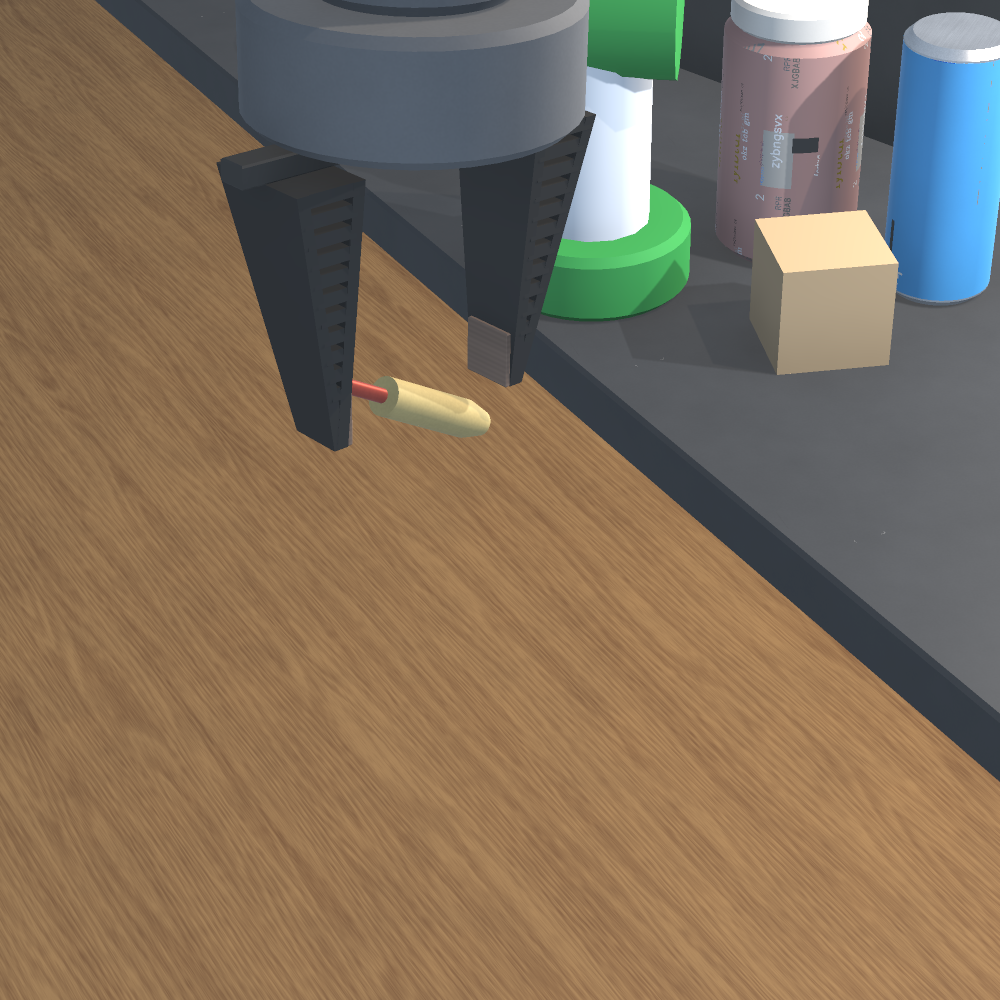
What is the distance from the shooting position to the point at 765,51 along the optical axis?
1.079m

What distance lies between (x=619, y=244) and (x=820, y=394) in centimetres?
12.8

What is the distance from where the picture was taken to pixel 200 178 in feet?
8.640

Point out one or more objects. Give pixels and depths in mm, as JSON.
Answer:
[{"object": "can", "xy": [946, 159], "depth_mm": 1062}, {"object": "cube", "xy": [822, 292], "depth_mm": 1037}]

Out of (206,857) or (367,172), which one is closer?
(367,172)

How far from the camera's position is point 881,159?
1.246 m

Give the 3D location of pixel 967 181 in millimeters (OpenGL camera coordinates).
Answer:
(221, 151, -1069)

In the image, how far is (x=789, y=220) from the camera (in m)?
1.071

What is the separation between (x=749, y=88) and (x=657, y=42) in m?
0.084

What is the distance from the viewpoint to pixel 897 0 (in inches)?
47.86

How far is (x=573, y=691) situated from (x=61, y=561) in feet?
1.600

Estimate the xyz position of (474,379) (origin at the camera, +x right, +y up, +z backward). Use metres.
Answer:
(-0.025, 0.120, -2.252)

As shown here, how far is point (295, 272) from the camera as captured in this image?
0.533 m

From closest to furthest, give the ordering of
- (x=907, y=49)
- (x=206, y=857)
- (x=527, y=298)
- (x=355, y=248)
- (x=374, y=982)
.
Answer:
(x=355, y=248) < (x=527, y=298) < (x=907, y=49) < (x=374, y=982) < (x=206, y=857)

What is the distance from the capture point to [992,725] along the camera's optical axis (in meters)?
0.856

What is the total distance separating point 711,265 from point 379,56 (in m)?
0.661

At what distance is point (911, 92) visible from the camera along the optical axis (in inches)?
41.63

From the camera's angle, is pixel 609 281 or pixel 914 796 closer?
pixel 609 281
